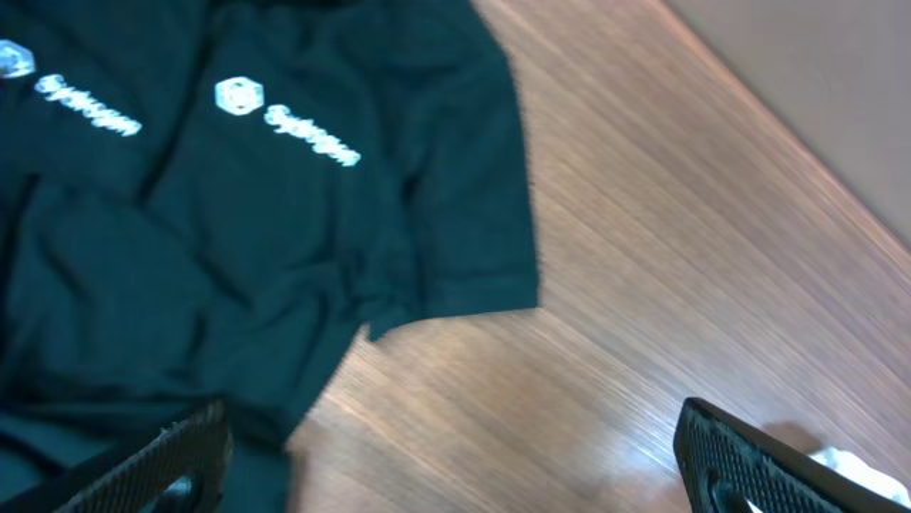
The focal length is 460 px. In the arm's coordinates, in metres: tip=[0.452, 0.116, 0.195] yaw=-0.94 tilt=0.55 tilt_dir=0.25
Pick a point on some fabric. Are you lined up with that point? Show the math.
Fabric: pixel (264, 184)
Going straight down, the gripper lands at: (385, 331)
Gap right in the image ≈ -0.074 m
Gap up in the image ≈ 0.087 m
Image right, in the arm's axes = (cos(yaw), sin(yaw)) = (cos(-0.94), sin(-0.94)) = (0.590, -0.808)
Image up, in the arm's axes = (-sin(yaw), cos(yaw)) = (0.808, 0.590)
Move = gap right × image right + gap up × image up = -0.074 × (0.590, -0.808) + 0.087 × (0.808, 0.590) = (0.027, 0.111) m
Target = tip + move = (0.452, 0.116) + (0.027, 0.111) = (0.479, 0.227) m
Distance to move = √(0.027² + 0.111²) = 0.114 m
Lined up (within 0.02 m)? 0.114 ≥ 0.02, so no
